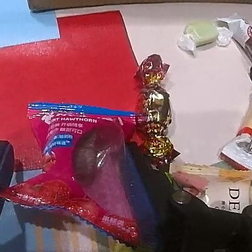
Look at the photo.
Input: what is distance between the surface at 170,227 and the red hawthorn packet seen at 65,132
Use millimeters. Return JSON.
Output: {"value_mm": 60}
Input: Check the photo: how much farther is the surface at 145,12 than the gold-and-red foil candy seen at 154,106 in millimeters? Return JSON.
Output: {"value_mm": 52}
Input: If you stretched a string from the gold-and-red foil candy seen at 154,106 straight to the surface at 67,143, how long would it be in millimeters? Return JSON.
Output: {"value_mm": 53}
Input: which of the surface at 51,83 and the red hawthorn packet seen at 65,132 does the camera see from farther away
Return JSON.
Output: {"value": "surface at 51,83"}
Input: Is the surface at 0,164 nearer the camera than the surface at 185,55, or is it the reverse? Return JSON.
Output: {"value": "surface at 0,164"}
